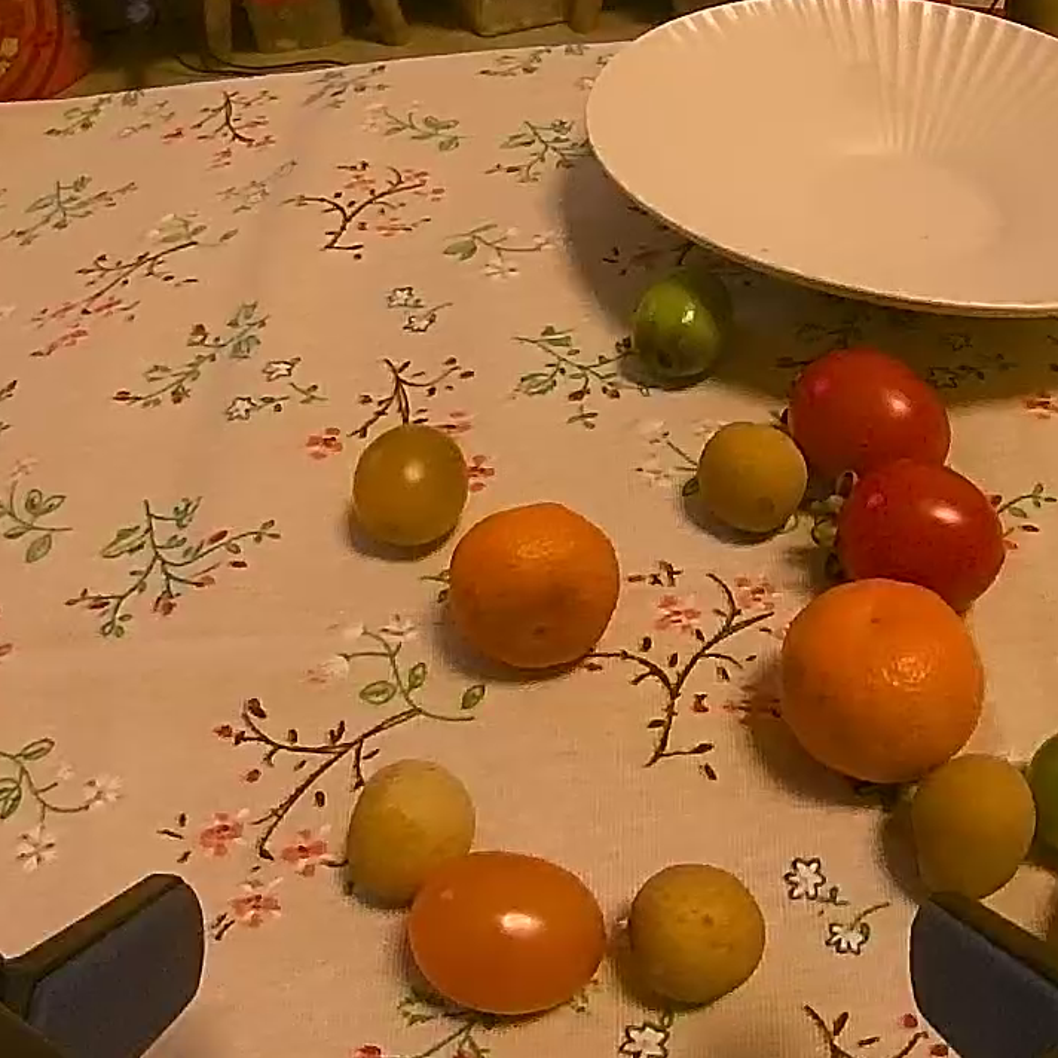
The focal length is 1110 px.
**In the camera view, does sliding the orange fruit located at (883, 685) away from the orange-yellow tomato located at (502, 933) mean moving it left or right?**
Right.

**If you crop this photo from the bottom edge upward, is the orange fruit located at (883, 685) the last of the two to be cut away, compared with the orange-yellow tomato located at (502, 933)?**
Yes.

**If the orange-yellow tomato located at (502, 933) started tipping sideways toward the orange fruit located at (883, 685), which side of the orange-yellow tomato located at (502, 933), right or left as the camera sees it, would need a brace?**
Right.

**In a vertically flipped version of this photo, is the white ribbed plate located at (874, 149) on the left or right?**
Right.

